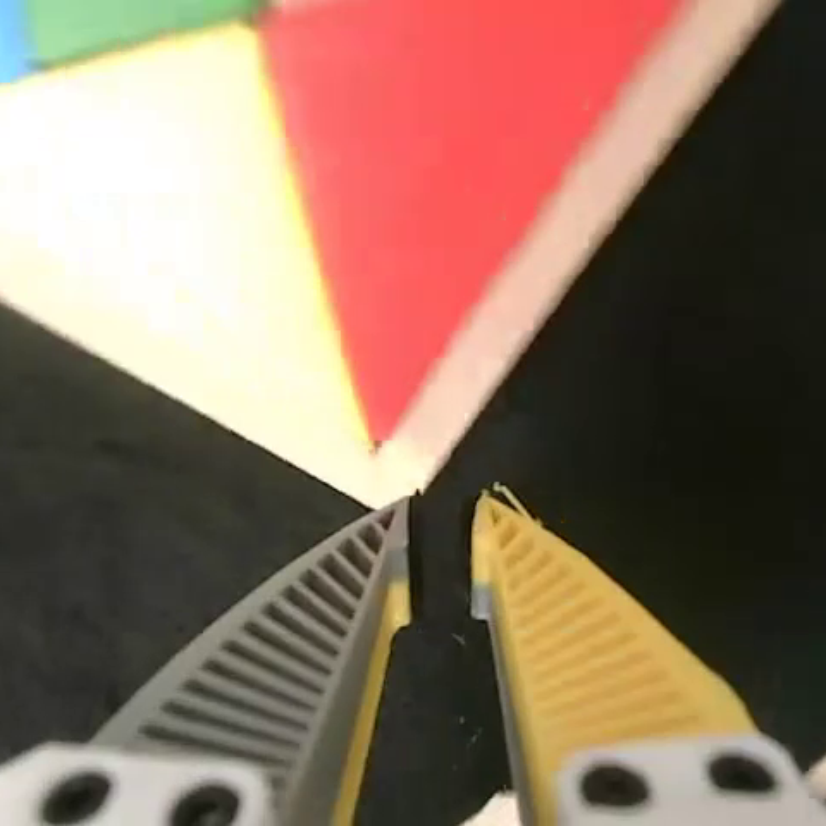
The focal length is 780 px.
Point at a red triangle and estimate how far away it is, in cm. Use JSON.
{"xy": [446, 172], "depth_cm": 12.3}
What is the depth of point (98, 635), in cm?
15.7
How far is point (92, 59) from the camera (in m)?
0.120
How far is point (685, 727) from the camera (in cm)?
7.9
